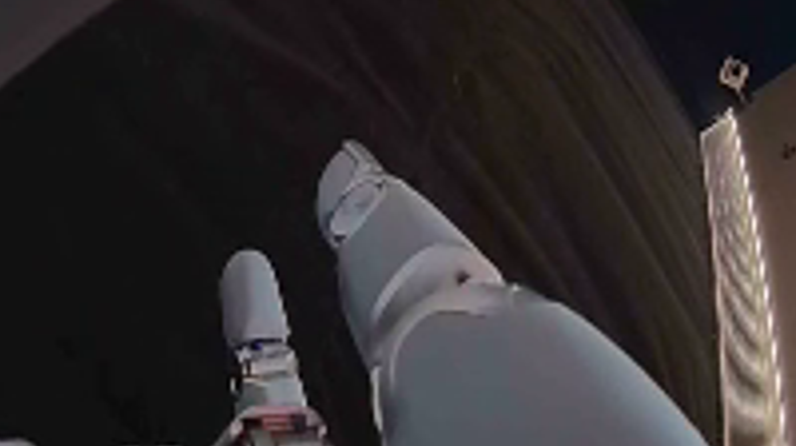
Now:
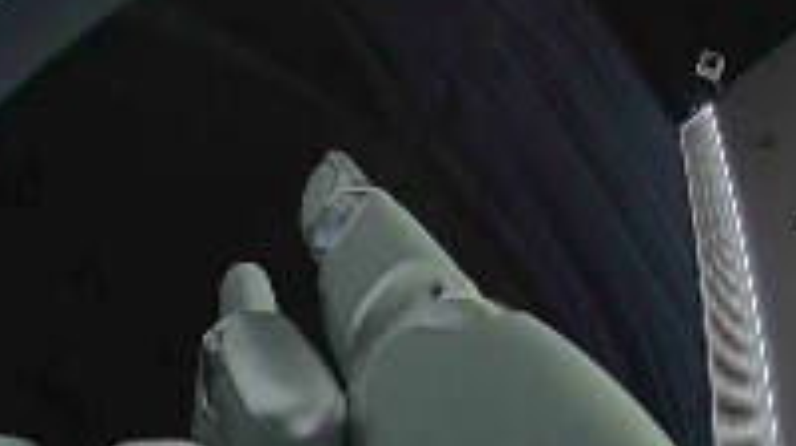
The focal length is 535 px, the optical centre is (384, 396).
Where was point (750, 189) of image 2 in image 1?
[769, 199]
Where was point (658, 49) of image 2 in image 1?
[682, 54]
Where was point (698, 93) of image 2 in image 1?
[720, 100]
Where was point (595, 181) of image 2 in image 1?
[613, 181]
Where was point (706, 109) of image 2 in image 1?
[727, 116]
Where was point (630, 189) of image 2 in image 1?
[649, 192]
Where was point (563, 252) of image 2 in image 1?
[580, 249]
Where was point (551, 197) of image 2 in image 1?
[570, 194]
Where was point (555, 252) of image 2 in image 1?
[572, 249]
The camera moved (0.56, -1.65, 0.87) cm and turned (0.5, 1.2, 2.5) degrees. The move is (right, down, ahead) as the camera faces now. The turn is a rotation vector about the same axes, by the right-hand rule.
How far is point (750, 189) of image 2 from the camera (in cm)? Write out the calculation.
Match in image 1: (769, 199)
Lens distortion: too large to triangulate
Depth by eye ~ 213.9 cm
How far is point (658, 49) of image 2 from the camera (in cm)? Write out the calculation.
Match in image 1: (682, 54)
Lens distortion: too large to triangulate
Depth by eye ~ 247.6 cm
